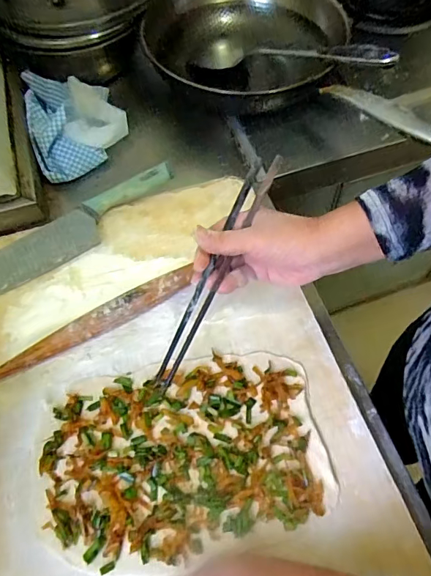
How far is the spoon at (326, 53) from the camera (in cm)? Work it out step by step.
Edge pixels: (242, 54), (399, 54)
Physical size parallel to the image plane ≈ 23.4 cm
Size in pixels = 399 - 242 = 157 px
Focal length ≈ 430 px
Depth = focal length × physical size / size in pixels = 430 × 23.4 / 157 = 64.1 cm
